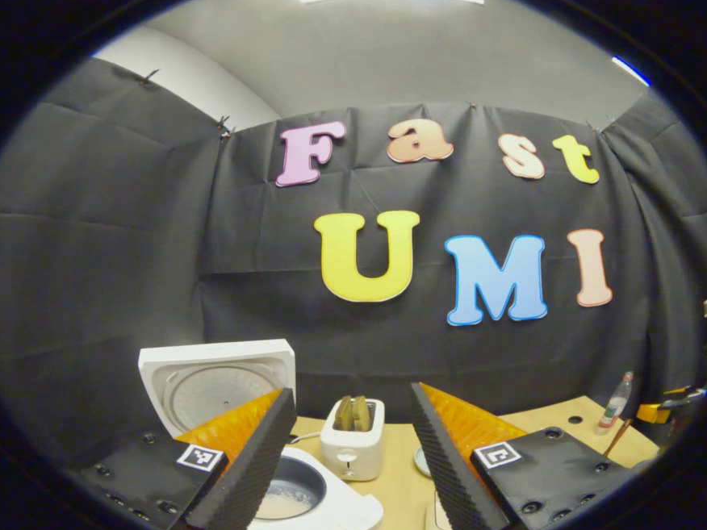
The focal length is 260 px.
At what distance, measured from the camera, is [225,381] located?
0.32 meters

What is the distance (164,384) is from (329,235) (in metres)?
0.72

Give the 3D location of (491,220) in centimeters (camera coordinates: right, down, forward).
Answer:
(45.7, -17.2, 76.1)

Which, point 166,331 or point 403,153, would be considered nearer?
point 166,331

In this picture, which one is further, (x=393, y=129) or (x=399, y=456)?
(x=393, y=129)

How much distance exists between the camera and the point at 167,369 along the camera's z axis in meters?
0.26

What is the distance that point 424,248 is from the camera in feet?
2.67

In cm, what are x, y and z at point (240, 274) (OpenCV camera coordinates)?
(-42.7, 3.8, 91.3)

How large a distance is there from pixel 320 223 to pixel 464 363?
72.9cm

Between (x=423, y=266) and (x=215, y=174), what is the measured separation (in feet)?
3.33

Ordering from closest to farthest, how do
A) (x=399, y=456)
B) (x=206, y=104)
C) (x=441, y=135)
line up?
(x=399, y=456) → (x=441, y=135) → (x=206, y=104)

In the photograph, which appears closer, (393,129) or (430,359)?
(430,359)

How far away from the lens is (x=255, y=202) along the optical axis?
0.95 meters

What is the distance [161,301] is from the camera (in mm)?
723

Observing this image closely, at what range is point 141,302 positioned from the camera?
0.64m

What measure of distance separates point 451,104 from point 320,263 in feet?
3.12

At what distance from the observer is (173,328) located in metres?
0.75

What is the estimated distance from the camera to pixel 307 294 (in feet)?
2.83

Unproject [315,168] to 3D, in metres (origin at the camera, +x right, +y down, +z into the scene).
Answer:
(-0.145, -0.435, 0.945)

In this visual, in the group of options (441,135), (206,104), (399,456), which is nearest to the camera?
(399,456)

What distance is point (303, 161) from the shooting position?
37.64 inches

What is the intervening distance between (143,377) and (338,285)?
66.4cm

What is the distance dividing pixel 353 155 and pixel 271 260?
1.797 ft
